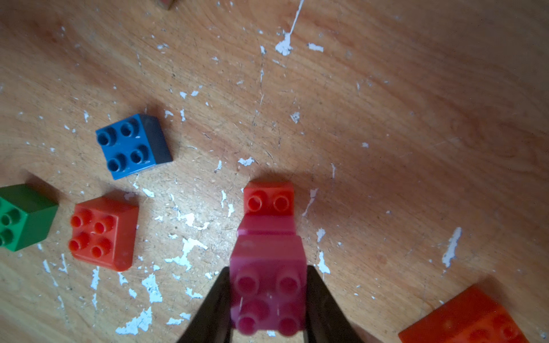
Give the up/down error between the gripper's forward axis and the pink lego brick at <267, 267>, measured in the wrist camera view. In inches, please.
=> 1.0 up
